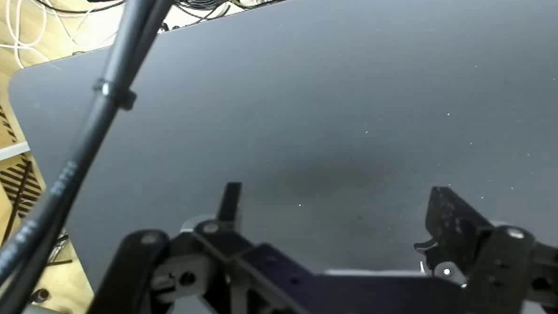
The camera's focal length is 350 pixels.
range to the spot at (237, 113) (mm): 553
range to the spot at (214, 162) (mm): 583
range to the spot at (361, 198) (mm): 582
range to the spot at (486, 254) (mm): 99
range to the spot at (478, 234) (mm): 126
